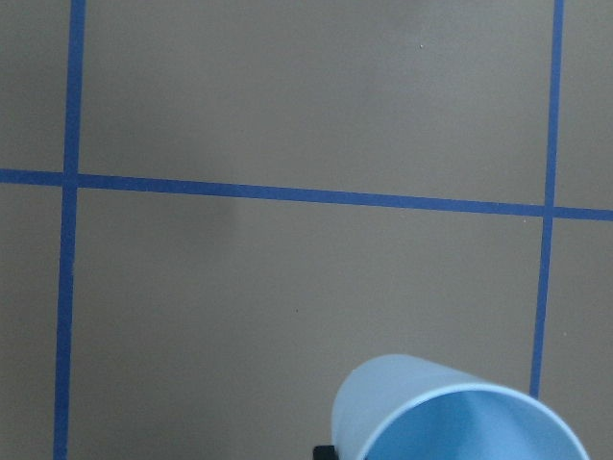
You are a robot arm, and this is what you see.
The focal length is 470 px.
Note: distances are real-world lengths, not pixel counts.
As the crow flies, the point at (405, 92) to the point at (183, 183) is 198 millimeters.
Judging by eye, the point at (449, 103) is 399 millimeters from the camera.
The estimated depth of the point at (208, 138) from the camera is 374 millimeters.
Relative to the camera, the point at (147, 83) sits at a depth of 366 millimeters.
